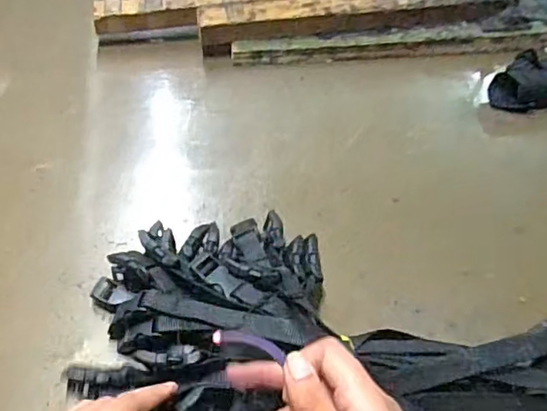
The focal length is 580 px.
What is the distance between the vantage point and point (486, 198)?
1.757 feet

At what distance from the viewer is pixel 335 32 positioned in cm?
65.7

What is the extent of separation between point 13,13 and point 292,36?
0.784m

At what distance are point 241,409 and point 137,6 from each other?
47.2cm

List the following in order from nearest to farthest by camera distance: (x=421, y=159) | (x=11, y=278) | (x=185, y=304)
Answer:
(x=185, y=304), (x=11, y=278), (x=421, y=159)

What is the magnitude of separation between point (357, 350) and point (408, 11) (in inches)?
16.50

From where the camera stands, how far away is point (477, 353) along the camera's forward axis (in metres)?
0.369

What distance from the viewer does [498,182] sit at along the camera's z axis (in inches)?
21.59

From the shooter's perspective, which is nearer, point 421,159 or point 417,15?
point 421,159

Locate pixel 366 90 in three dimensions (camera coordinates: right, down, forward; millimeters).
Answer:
(89, -114, 625)

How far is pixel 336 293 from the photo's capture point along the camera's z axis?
1.507ft

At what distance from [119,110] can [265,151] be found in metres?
0.161

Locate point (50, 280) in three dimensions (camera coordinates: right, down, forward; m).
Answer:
(-0.180, 0.060, 0.442)

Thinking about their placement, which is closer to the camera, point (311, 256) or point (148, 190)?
point (311, 256)

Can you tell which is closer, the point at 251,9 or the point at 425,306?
the point at 425,306

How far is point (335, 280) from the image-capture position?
46.9 cm

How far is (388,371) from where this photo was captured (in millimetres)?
367

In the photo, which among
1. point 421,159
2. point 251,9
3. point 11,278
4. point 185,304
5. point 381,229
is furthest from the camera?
point 251,9

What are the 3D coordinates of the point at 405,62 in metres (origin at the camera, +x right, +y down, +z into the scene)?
(0.135, -0.149, 0.673)

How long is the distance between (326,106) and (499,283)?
0.764 ft

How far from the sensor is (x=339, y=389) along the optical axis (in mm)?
300

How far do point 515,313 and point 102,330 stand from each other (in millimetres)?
305

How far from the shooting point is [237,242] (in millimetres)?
447
